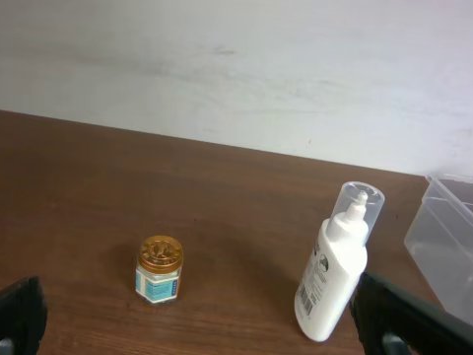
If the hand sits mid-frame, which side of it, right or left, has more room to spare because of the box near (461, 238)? left
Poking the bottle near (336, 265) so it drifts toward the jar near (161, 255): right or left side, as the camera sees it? right
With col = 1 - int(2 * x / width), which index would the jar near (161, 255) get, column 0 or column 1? column 1
